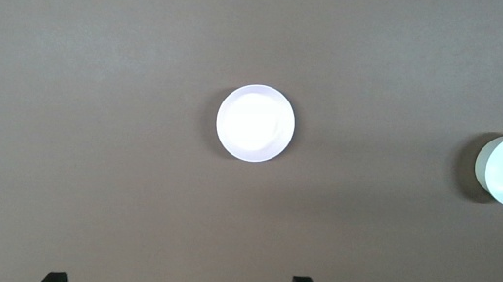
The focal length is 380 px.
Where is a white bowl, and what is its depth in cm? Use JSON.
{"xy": [499, 170], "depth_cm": 56.8}
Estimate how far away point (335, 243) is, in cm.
65.1
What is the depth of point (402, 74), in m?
0.60
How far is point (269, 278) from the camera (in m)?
0.67
